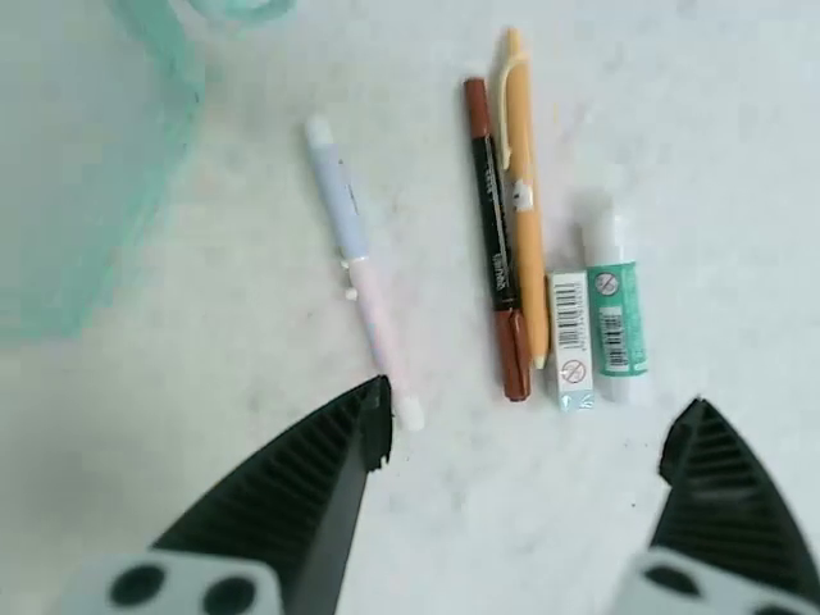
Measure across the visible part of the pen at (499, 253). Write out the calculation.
Physical size ≈ 13.8 cm
Edge pixels: (476, 79), (520, 400)
Size in pixels = √((520 − 476)² + (400 − 79)²) = 324 px
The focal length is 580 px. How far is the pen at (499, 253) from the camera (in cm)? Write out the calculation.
Depth = focal length × physical size / size in pixels = 580 × 13.8 / 324 = 24.7 cm
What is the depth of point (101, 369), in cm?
24.9
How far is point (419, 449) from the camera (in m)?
0.261
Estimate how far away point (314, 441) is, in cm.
10.5
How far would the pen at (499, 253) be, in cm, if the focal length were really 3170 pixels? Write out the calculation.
Depth = focal length × physical size / size in pixels = 3170 × 13.8 / 324 = 135.0 cm
